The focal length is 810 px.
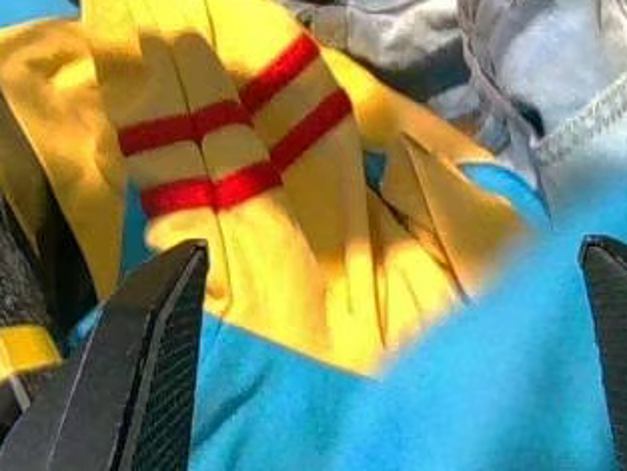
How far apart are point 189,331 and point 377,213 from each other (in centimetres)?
19.1

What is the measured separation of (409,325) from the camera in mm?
258

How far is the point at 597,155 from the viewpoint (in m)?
0.254

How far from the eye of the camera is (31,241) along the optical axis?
0.248m

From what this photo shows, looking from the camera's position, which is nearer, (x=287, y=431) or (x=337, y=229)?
(x=287, y=431)

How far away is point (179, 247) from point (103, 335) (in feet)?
0.081

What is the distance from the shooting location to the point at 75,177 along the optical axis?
0.287m

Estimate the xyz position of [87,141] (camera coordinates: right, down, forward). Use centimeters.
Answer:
(-8.3, -3.5, 29.4)

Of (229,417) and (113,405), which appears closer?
(113,405)

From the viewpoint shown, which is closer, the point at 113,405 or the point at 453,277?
the point at 113,405

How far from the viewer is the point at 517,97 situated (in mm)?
277

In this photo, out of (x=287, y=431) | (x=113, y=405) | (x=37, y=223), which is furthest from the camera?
(x=37, y=223)

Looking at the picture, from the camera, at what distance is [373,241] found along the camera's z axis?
0.921ft

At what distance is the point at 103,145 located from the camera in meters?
0.291

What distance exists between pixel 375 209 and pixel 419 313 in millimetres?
46

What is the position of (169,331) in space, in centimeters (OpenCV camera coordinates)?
(-1.6, 1.0, 9.1)

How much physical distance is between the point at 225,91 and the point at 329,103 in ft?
0.142

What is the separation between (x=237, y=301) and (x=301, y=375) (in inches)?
1.18

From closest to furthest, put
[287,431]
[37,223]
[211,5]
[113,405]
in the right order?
[113,405], [287,431], [37,223], [211,5]

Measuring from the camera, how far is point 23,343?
209 millimetres

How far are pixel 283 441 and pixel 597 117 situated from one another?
0.138 metres

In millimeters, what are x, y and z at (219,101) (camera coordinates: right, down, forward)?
(-32, -46, 276)

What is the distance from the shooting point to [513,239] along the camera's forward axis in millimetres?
266
